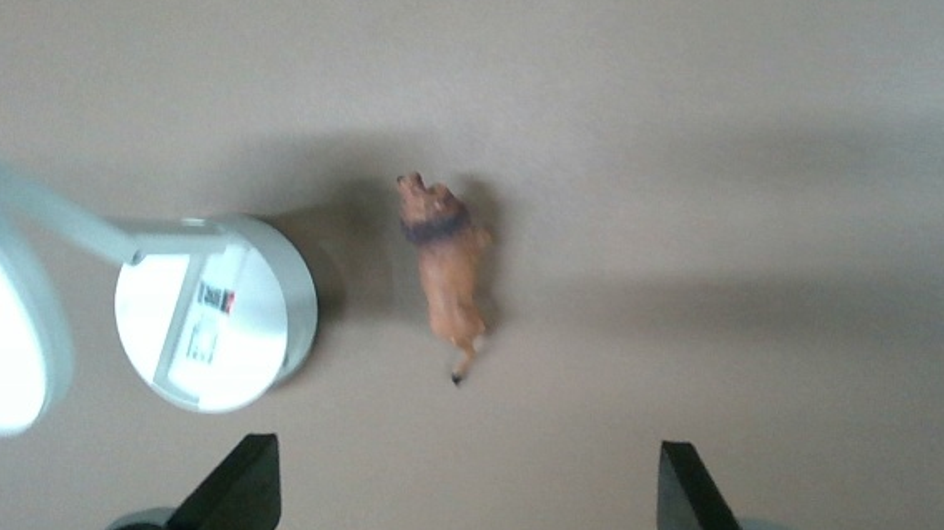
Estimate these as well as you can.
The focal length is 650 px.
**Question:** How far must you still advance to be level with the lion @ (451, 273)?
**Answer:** Around 17.0 centimeters

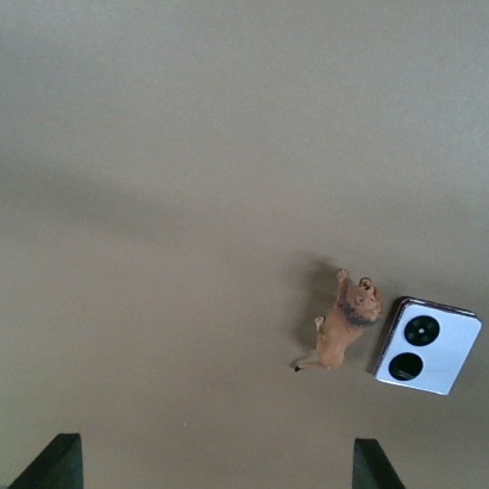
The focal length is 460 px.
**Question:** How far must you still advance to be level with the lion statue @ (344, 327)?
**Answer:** Around 21.5 centimeters

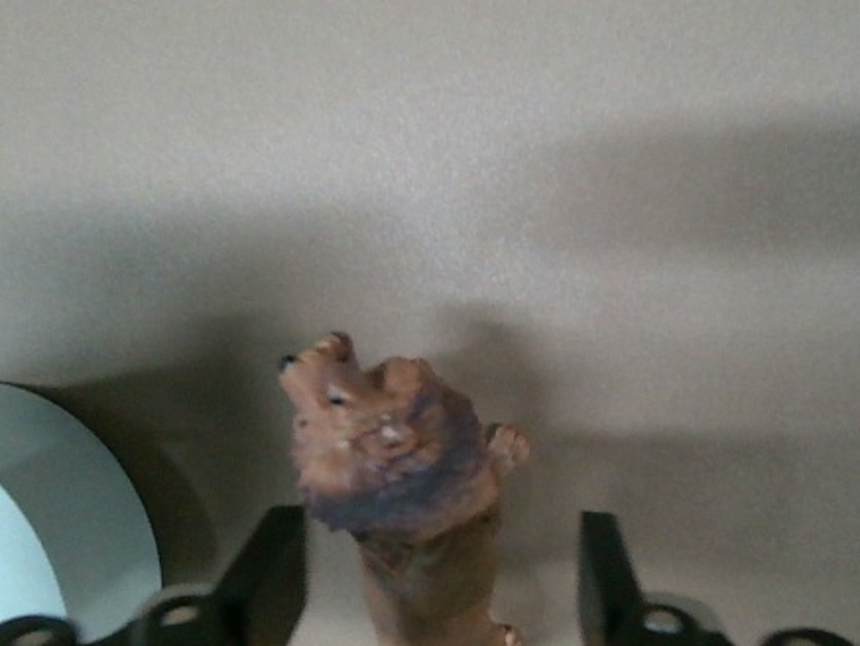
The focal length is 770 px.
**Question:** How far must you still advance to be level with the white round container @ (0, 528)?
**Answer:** Around 3.2 centimeters

